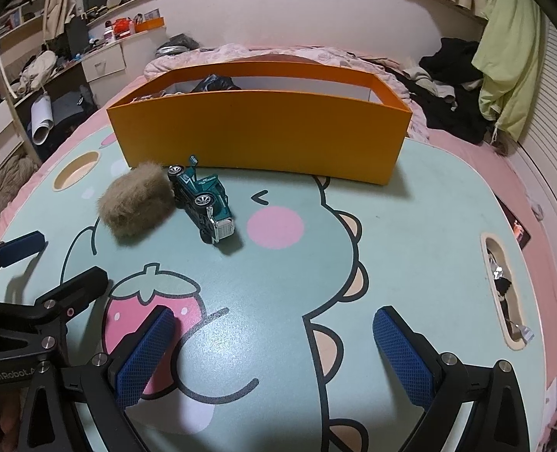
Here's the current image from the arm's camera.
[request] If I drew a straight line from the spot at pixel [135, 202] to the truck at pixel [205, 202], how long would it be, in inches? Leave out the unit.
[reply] 2.1
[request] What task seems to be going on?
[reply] The gripper seems to be reaching for small items on the table, perhaps to put them in the open box.
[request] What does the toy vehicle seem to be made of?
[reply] Shiny plastic or metal
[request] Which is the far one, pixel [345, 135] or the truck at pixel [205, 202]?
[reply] pixel [345, 135]
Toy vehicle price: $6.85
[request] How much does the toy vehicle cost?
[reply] The toy vehicle costs $6.85.
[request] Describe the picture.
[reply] A black gripper with blue pads reaches over a pale blue-green table with printed drawings, where a small teal toy vehicle and a fuzzy brown ball sit in front of an orange-brown open box.
